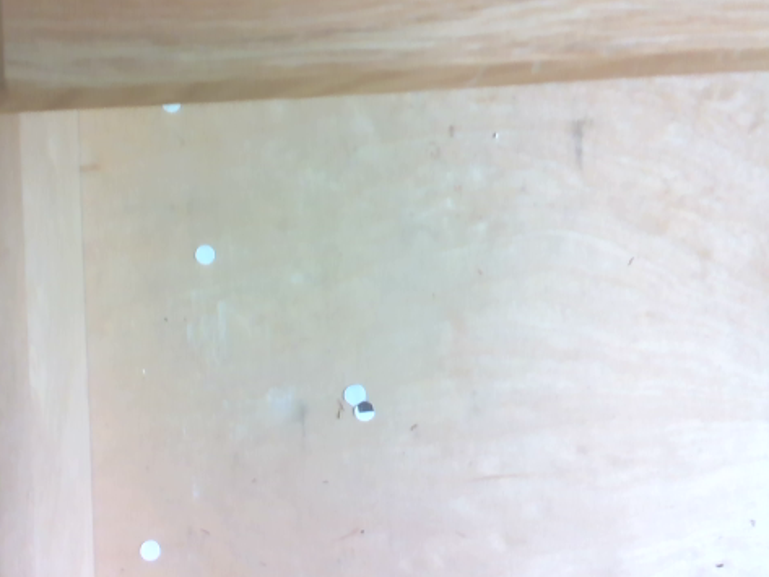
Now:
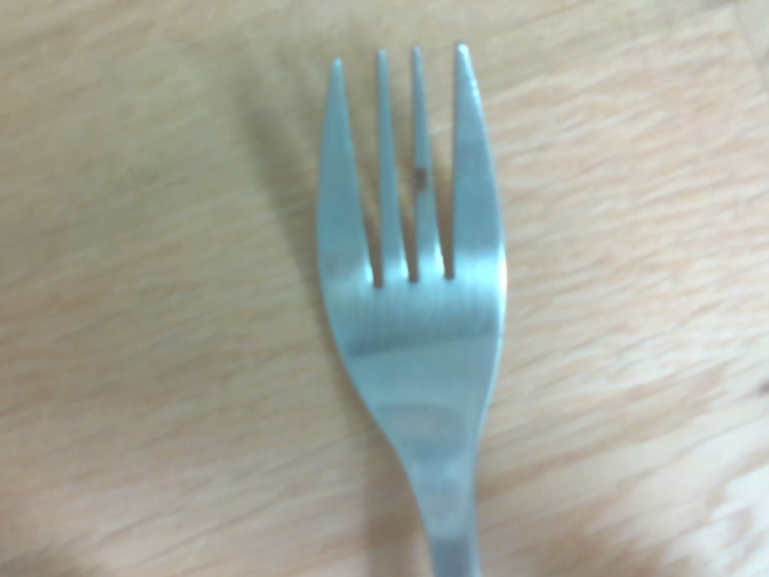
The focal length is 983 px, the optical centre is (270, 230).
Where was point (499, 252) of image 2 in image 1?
out of view
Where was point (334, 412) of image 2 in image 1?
out of view
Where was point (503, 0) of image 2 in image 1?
out of view
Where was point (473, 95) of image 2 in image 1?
out of view
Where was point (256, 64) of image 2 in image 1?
out of view
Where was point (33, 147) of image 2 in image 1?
out of view
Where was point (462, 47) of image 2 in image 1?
out of view
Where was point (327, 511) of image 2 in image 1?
out of view
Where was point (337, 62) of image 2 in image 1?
out of view
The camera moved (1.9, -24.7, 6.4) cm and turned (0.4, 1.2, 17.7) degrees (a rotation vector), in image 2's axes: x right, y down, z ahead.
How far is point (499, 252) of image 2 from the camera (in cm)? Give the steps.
In image 1: out of view, so can't triangulate
Depth by eye ≈ 15.2 cm
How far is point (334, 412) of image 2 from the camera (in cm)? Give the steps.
In image 1: out of view, so can't triangulate
Depth by eye ≈ 15.4 cm
